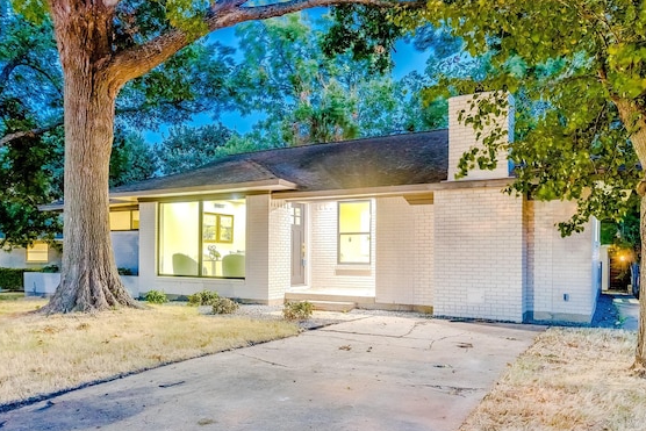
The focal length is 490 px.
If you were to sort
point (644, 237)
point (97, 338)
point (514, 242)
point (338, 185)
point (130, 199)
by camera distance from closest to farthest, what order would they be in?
1. point (644, 237)
2. point (97, 338)
3. point (514, 242)
4. point (338, 185)
5. point (130, 199)

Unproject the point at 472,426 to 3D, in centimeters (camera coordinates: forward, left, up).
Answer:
(346, -106, -150)

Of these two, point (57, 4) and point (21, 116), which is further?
point (21, 116)

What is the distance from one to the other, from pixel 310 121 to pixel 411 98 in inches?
298

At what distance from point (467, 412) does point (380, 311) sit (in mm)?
6288

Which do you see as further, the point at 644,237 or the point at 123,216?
the point at 123,216

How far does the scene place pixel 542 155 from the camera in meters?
5.97

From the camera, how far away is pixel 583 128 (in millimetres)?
6405

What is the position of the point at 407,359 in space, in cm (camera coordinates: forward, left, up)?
(570, -99, -168)

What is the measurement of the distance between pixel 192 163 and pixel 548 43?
29.8 meters

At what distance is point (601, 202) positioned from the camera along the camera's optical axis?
660cm

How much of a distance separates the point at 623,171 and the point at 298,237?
298 inches

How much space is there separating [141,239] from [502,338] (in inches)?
373

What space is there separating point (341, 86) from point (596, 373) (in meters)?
21.9

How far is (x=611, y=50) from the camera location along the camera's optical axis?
3975 mm

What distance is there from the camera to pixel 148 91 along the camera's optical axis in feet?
44.8

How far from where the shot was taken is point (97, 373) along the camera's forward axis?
16.5ft

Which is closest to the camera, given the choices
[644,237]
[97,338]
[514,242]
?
[644,237]

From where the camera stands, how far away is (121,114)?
18540 mm

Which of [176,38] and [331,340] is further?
[176,38]

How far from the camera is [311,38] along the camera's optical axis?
2744 centimetres

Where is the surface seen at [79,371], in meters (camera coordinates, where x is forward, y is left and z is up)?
(5.10, 2.51, -1.61)

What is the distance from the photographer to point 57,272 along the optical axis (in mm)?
15116
